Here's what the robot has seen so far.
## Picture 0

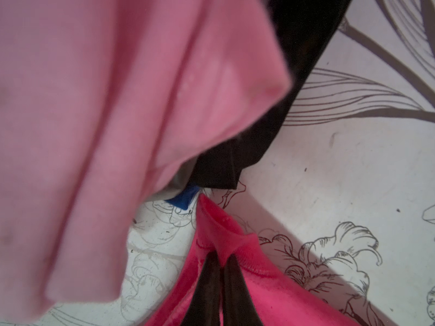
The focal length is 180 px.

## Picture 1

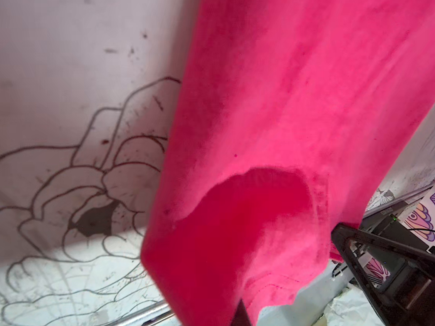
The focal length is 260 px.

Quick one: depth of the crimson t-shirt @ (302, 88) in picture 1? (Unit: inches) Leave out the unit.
3.3
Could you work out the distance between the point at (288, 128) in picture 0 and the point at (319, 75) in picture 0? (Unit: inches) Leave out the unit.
1.3
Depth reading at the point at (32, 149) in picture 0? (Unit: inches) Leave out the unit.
1.4
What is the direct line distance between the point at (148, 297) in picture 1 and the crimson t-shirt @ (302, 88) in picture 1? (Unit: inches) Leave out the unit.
5.1
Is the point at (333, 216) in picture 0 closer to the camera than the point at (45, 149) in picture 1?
no
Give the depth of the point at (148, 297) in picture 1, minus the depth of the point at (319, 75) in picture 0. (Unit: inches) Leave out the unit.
1.7
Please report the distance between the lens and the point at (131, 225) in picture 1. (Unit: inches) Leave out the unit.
4.1
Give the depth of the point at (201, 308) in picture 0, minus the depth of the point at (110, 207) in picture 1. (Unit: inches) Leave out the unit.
-1.2
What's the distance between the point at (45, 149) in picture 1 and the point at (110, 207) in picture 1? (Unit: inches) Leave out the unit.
1.2
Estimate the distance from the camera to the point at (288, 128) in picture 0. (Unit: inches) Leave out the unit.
4.3
